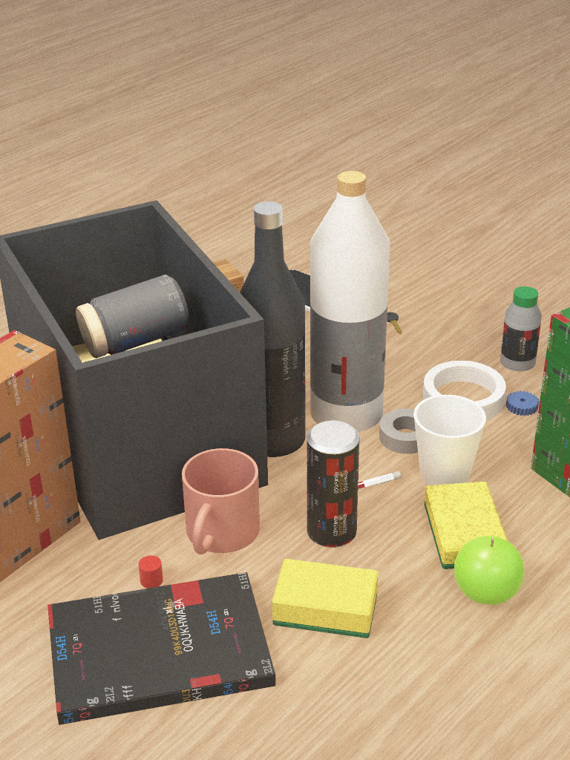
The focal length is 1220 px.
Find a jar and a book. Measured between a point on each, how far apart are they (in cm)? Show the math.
Jar: at (133, 316), depth: about 132.5 cm
Book: at (157, 648), depth: about 115.3 cm
Gap across the image: about 32.5 cm
Depth gap = 132.5 - 115.3 = 17.2 cm
Straight-line distance = sqrt(gap across the image^2 + depth gap^2) = sqrt(32.5^2 + 17.2^2) = 36.8 cm
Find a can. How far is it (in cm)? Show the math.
Pixel: (332, 483)
Opposite edges: (306, 484), (358, 484)
Apparent size = 358 - 306 = 52 px
Physical size: about 5.2 cm
Depth = focal length * physical size / apparent size = 1220 * 5.2 / 52 = 122.0 cm
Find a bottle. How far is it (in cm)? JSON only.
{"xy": [279, 332], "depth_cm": 131.4}
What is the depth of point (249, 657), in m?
1.14
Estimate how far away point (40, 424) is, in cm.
121.3
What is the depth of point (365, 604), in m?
1.17
